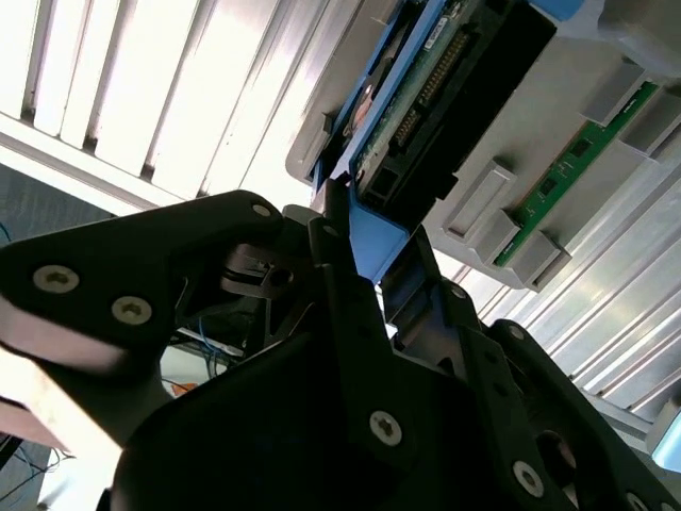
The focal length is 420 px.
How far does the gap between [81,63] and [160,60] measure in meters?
0.049

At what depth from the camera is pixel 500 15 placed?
100 mm

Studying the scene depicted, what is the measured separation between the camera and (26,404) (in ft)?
0.221

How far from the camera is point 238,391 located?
0.222ft

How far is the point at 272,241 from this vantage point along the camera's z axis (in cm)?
10.4

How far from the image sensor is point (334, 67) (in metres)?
0.250

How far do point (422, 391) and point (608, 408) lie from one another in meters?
0.421

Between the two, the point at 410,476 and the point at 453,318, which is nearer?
the point at 410,476

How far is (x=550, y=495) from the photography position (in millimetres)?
66

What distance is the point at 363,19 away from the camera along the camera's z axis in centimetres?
23.7

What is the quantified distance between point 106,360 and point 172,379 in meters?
1.452

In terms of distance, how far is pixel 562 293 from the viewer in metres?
0.335

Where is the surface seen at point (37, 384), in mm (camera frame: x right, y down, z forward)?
(-47, 20, 64)

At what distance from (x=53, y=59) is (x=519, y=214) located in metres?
0.312

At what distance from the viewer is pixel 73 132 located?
277 mm

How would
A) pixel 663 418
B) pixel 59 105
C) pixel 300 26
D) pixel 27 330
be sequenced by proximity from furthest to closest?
pixel 663 418 > pixel 59 105 > pixel 300 26 > pixel 27 330

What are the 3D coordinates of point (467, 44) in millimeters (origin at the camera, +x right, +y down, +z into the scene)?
(32, -53, 105)

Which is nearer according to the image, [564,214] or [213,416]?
[213,416]

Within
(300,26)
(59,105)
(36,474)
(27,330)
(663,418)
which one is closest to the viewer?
(27,330)

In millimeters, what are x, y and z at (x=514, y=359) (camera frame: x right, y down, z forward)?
(46, 28, 111)

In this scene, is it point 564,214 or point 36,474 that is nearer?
point 564,214

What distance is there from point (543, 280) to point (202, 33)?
0.895 feet
